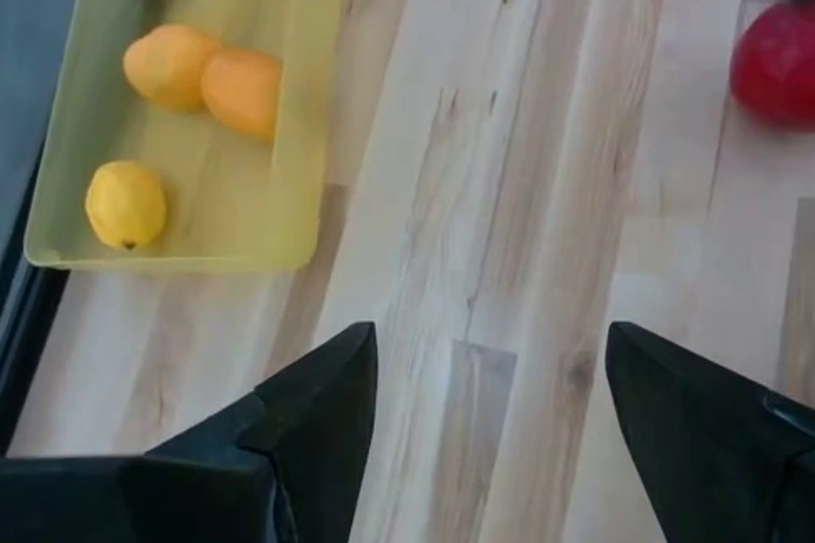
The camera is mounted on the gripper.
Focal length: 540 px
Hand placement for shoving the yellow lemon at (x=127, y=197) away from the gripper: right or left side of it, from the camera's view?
Right.
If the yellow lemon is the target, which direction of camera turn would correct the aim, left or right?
Left.
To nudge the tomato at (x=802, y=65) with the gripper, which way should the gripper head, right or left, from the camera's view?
Right.
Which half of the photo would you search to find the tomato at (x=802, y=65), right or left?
Right.
